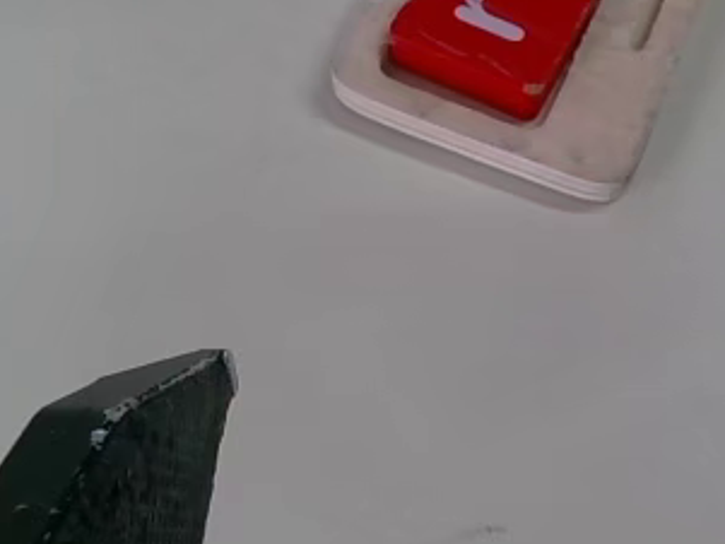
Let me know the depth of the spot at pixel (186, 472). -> 3.6 inches
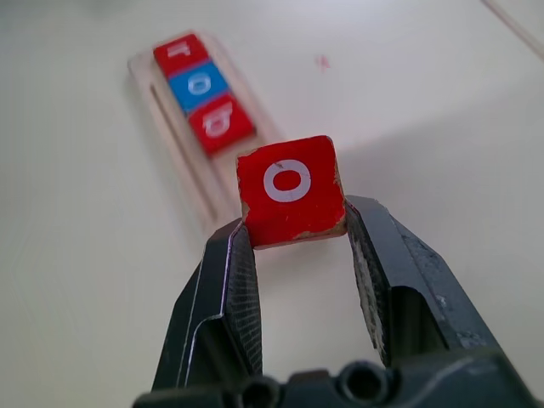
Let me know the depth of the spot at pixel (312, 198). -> 3.9 inches
